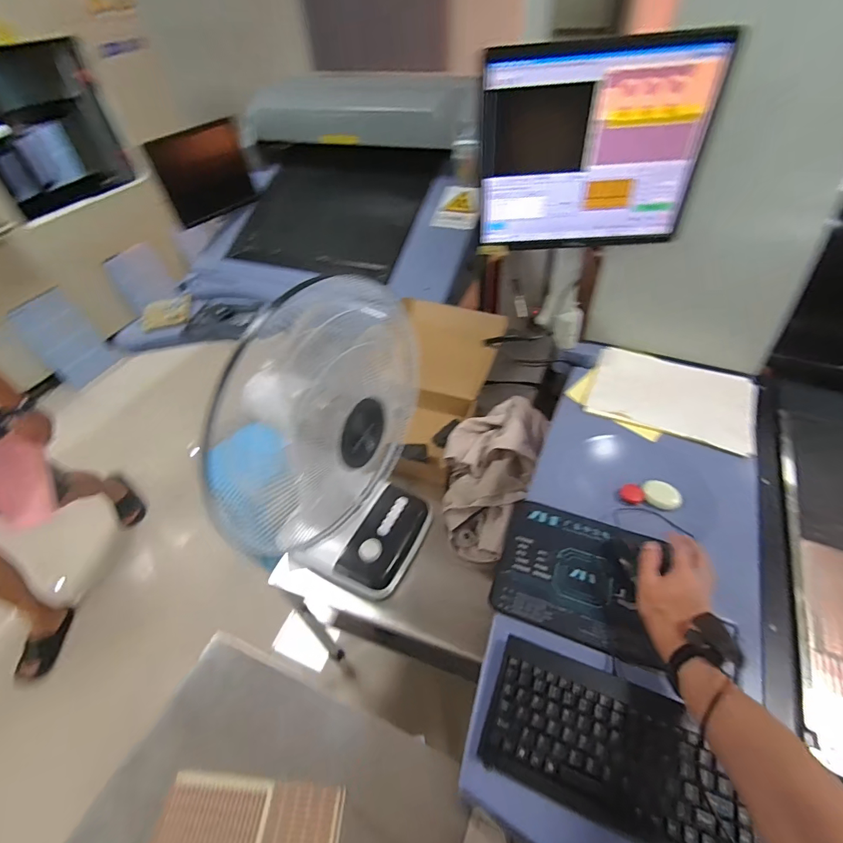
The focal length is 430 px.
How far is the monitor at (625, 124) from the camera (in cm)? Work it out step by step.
Endpoints: (479, 91), (723, 91)
Physical size ≈ 41.3 cm
Apparent size = 723 − 479 = 244 px
Distance from the camera = focal length × physical size / apparent size = 430 × 41.3 / 244 = 72.8 cm
